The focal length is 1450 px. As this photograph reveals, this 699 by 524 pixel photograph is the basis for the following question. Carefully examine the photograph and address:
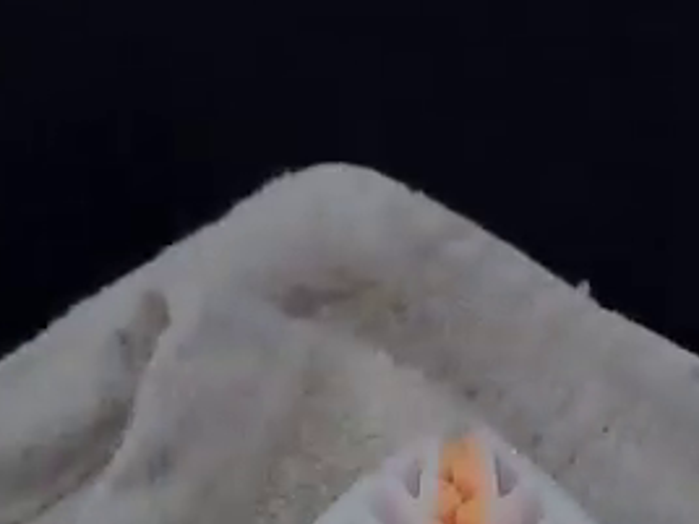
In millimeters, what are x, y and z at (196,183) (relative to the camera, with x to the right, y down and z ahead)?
(-31, -16, 290)

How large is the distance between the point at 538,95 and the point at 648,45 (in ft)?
0.074

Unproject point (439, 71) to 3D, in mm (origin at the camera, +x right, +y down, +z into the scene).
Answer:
(18, -37, 281)

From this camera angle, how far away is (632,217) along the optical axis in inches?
9.22

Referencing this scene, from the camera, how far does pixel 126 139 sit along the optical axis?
12.27 inches

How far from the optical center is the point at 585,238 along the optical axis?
23.6cm

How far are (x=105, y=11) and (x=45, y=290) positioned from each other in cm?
9.2

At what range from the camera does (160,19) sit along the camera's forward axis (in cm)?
33.7

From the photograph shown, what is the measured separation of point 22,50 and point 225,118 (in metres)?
0.085

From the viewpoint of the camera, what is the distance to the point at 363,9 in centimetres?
30.6

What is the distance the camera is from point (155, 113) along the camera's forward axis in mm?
313

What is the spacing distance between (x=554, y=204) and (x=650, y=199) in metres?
0.017

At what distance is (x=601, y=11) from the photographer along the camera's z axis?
273mm

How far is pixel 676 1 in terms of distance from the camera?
26.6cm

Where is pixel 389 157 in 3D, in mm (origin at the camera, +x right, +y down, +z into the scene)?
(8, -20, 270)

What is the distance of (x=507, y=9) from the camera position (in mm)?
285
